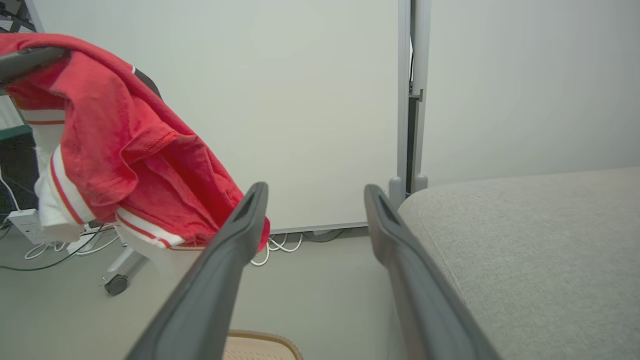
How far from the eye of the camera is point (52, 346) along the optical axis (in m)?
0.631

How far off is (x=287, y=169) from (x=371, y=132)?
0.286 meters

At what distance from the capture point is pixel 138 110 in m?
0.184

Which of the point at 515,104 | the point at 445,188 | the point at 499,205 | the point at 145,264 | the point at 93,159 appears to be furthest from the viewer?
the point at 145,264

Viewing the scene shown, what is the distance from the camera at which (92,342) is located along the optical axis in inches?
25.06

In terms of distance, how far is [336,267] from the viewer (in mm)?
805

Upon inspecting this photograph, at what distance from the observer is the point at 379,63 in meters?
0.655

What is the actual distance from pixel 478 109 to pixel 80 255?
5.294ft

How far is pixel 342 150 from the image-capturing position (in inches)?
29.98

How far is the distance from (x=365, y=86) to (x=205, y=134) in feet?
1.629

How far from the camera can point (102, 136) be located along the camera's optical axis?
0.523 feet

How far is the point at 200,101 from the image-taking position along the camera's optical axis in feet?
2.326

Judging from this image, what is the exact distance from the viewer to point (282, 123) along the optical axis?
73.1cm

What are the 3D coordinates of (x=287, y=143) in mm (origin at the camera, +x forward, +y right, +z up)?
(754, -94, 109)

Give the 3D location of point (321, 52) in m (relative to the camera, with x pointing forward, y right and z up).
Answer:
(0.648, 0.011, 0.336)

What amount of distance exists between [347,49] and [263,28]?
225 millimetres

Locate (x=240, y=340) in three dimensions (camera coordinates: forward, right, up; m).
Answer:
(0.464, -0.148, -0.311)

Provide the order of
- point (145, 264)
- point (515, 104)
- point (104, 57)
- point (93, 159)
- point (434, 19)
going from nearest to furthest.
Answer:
point (93, 159)
point (104, 57)
point (434, 19)
point (515, 104)
point (145, 264)

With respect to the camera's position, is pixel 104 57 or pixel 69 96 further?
pixel 104 57

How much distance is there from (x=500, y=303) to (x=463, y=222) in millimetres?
141

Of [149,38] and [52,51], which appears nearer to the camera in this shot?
[52,51]

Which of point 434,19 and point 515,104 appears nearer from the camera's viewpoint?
point 434,19

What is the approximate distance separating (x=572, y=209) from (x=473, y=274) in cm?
20.0
